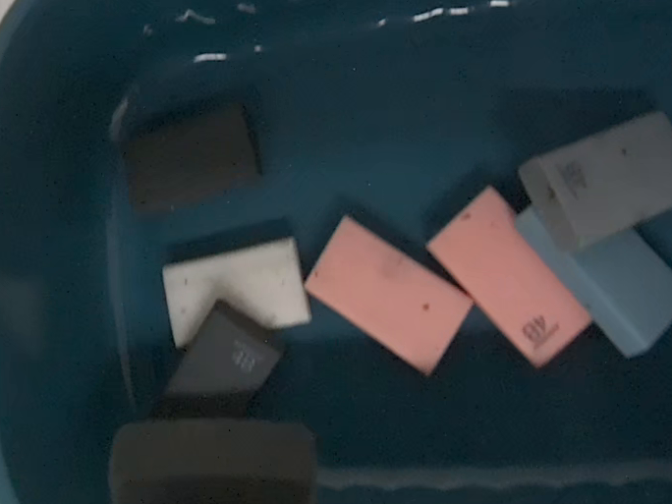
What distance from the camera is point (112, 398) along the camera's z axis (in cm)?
20.7

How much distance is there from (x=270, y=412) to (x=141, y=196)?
7.8cm

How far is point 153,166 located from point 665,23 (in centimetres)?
15.9

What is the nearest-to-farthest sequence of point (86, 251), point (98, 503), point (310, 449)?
point (310, 449), point (98, 503), point (86, 251)

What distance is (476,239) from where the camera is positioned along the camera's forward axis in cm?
20.4

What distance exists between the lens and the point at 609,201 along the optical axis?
0.625 feet

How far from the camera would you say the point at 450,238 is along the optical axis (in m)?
0.20

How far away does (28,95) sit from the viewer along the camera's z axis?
0.17 meters

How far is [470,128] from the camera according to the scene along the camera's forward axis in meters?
0.21

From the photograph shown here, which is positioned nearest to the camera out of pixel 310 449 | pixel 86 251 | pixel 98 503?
pixel 310 449

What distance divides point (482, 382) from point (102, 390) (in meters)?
0.12

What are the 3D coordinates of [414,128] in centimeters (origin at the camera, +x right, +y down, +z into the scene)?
(2.3, -3.7, 21.5)

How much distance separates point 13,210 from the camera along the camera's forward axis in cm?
16.9

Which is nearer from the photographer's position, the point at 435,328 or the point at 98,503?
the point at 98,503

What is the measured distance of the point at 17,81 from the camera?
0.17m

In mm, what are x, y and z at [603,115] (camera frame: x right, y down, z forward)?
(77, -39, 211)

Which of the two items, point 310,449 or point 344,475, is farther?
point 344,475

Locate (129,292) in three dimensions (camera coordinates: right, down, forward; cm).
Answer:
(-7.1, 1.3, 21.7)

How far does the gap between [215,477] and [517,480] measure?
14.7 centimetres

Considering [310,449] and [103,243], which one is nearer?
[310,449]

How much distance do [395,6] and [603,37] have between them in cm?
6.1

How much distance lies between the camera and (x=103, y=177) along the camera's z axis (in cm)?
21.1

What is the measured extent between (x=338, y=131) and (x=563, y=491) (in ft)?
0.39
